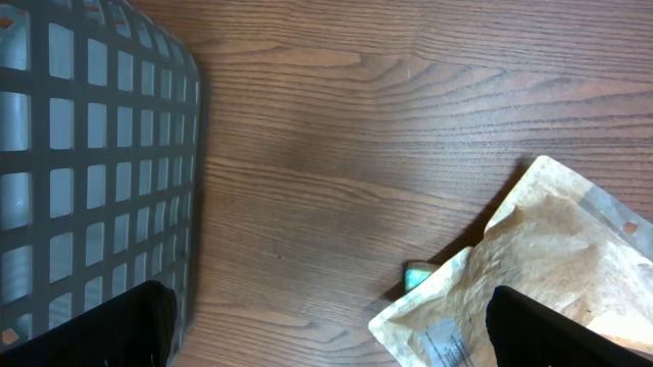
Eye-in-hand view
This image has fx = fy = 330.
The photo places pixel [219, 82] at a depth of 35cm.
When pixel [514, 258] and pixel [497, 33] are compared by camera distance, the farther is pixel [497, 33].
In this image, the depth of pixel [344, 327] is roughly 36cm.
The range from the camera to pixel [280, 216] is 35cm.
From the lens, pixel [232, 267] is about 37cm away.
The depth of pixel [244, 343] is 38cm.
